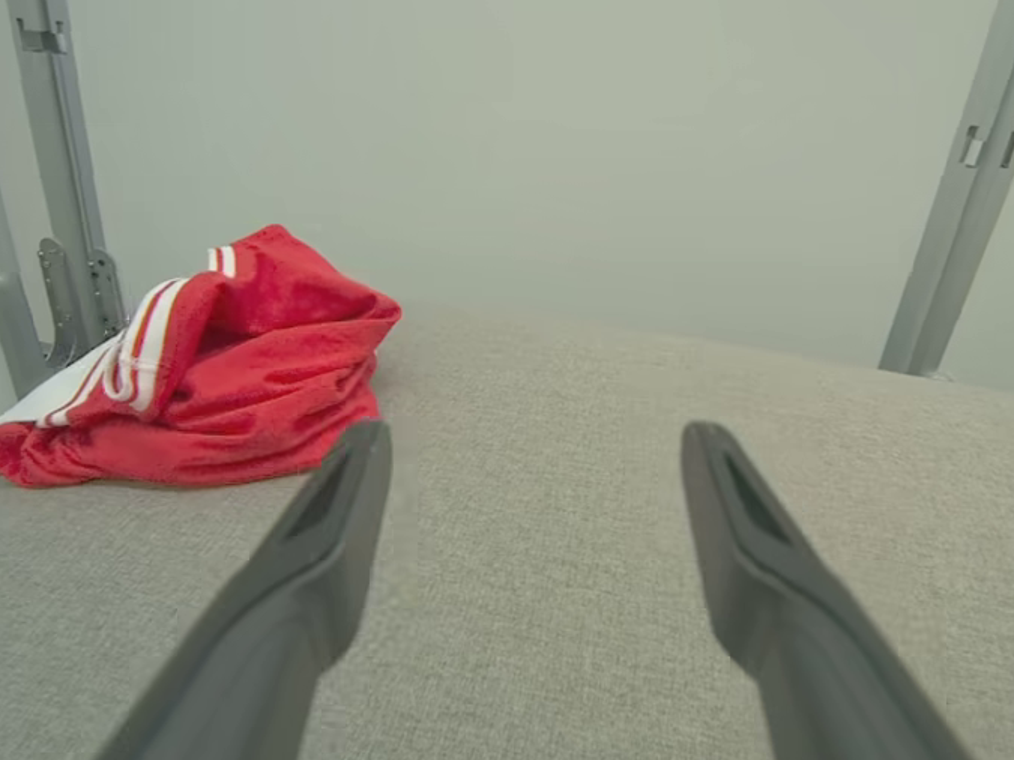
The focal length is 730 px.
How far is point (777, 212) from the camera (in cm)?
76.7
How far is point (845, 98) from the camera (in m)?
0.706
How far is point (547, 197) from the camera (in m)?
0.815
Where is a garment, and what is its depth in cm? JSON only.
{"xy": [214, 377], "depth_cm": 33.7}
